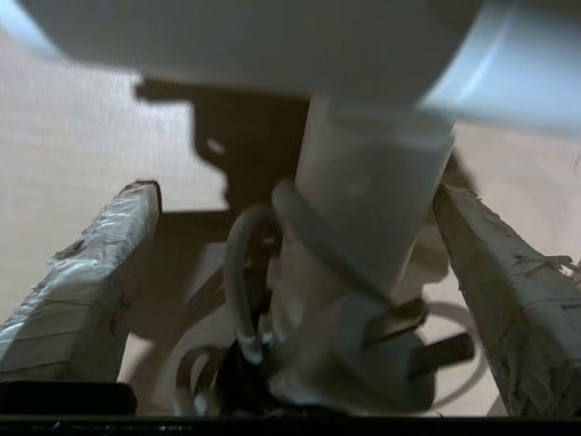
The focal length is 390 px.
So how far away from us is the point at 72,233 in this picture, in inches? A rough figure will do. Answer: 14 in
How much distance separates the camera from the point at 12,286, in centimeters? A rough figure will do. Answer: 37 cm
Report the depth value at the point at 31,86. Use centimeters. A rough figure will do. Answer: 31 cm
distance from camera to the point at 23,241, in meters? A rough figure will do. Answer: 0.36 m
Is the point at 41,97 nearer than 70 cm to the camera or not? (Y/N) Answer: Y
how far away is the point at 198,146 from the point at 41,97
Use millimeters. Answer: 134 mm
